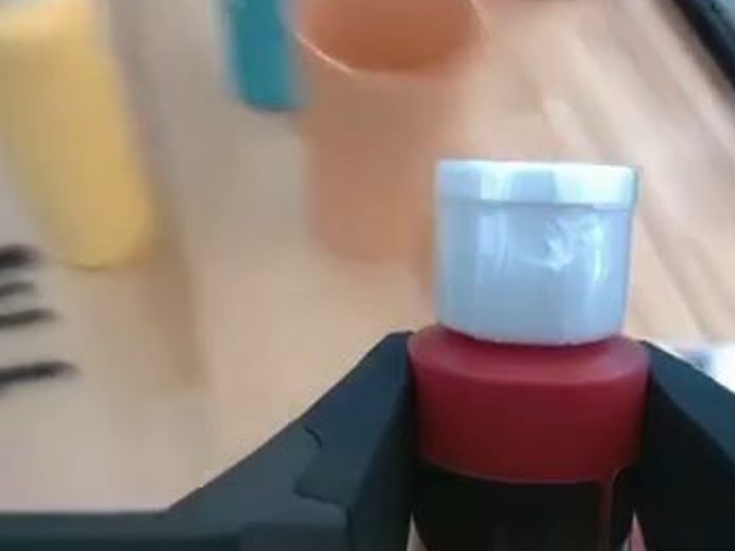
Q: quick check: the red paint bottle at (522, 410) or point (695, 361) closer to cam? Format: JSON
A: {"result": "red paint bottle at (522, 410)"}
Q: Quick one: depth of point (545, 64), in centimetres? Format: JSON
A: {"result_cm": 46.0}
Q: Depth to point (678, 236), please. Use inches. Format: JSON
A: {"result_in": 15.4}
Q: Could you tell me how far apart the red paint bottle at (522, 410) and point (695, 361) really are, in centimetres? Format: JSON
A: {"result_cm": 19.3}
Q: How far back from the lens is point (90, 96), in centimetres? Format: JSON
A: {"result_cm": 27.2}
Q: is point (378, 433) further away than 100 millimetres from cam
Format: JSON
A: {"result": false}
